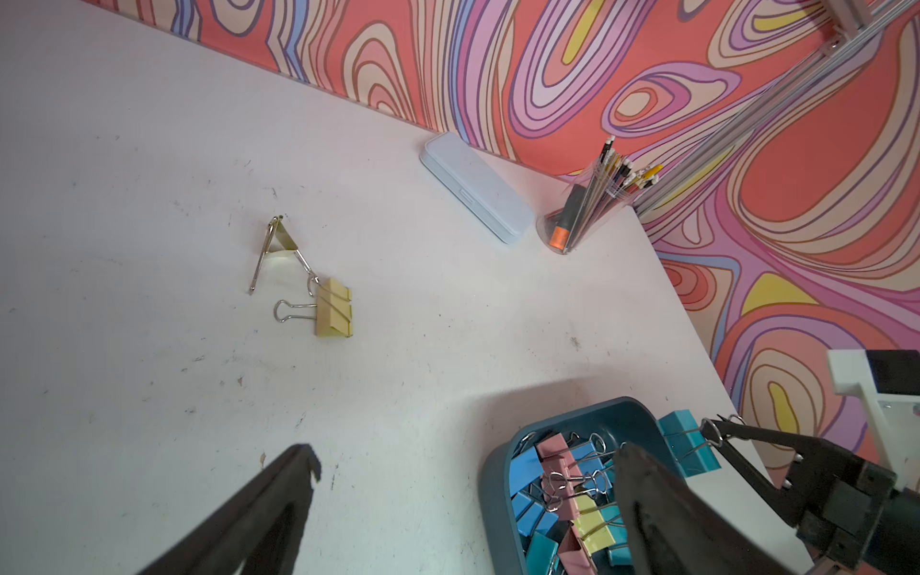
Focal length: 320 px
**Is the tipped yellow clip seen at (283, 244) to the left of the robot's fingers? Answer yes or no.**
yes

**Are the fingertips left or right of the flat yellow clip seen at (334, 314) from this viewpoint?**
right

